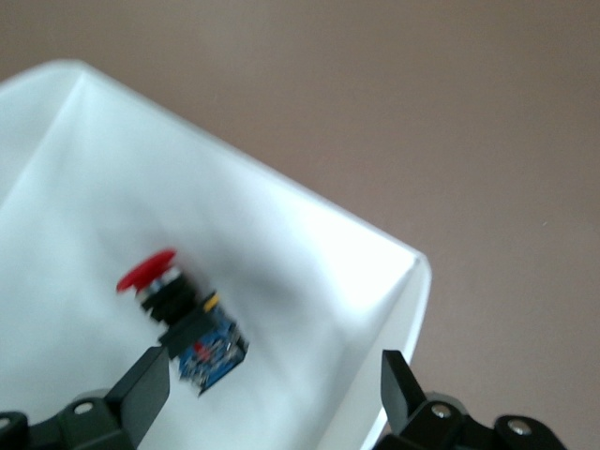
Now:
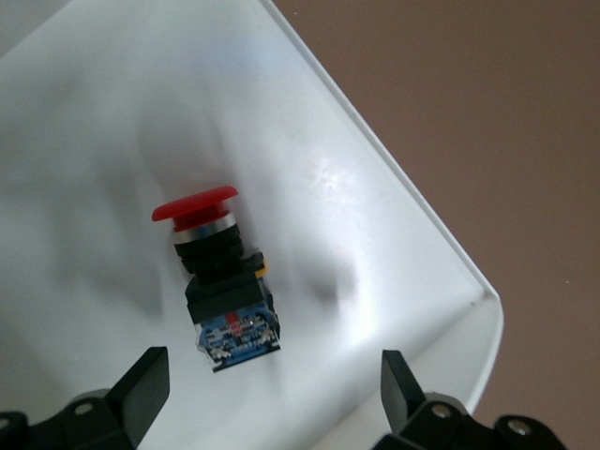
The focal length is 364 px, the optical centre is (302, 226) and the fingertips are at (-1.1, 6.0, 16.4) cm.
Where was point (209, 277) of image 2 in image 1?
[172, 320]
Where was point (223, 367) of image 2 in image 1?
[204, 389]
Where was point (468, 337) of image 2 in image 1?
[408, 300]
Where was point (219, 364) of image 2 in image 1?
[202, 387]
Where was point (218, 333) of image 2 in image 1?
[192, 361]
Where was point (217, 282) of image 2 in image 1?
[177, 322]
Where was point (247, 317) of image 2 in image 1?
[209, 342]
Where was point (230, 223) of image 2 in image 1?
[174, 275]
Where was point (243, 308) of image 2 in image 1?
[203, 336]
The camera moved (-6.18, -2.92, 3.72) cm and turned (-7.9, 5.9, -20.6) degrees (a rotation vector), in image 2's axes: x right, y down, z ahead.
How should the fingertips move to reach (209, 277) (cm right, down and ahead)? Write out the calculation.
Same point in image 1: (172, 320)
Lens distortion: small
With the camera's turn undone = (172, 320) rotated by (7.9, -5.9, 20.6) degrees = (114, 213)
Disparity in x = 114 - 209 = -95 px
Pixels from centre = 114 - 302 = -188 px
Depth = (focal length * move right - pixels from centre * move ahead) / disparity = (364 * (-6.18) - (-188) * 3.72) / (-95) = (-2249.52 - (-699.36)) / (-95) = -1550.16 / (-95) = 16.3 cm
Right of the camera = (x - centre x) * depth / focal length = (209 - 302) * 16.3 / 364 = -4.2 cm
Down from the camera = (y - centre y) * depth / focal length = (277 - 226) * 16.3 / 364 = 2.3 cm
From the fingertips = (right, down, depth) - fingertips = (-4.2, 2.3, 16.3) - (-1.1, 6.0, 16.4) = (-3.1, -3.7, -0.1) cm
Is that point where the fingertips would close? no
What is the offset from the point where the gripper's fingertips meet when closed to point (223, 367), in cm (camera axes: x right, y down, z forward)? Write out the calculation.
Same point in image 1: (204, 389)
Lens distortion: small
With the camera's turn undone = (204, 389) rotated by (7.9, -5.9, 20.6) degrees = (126, 288)
Disparity in x = 126 - 223 = -97 px
Pixels from centre = 126 - 302 = -176 px
Depth = (focal length * move right - pixels from centre * move ahead) / disparity = (364 * (-6.18) - (-176) * 3.72) / (-97) = (-2249.52 - (-654.72)) / (-97) = -1594.8 / (-97) = 16.4 cm
Right of the camera = (x - centre x) * depth / focal length = (223 - 302) * 16.4 / 364 = -3.6 cm
Down from the camera = (y - centre y) * depth / focal length = (367 - 226) * 16.4 / 364 = 6.4 cm
From the fingertips = (right, down, depth) - fingertips = (-3.6, 6.4, 16.4) - (-1.1, 6.0, 16.4) = (-2.5, 0.4, 0.0) cm
Is that point where the fingertips would close? maybe
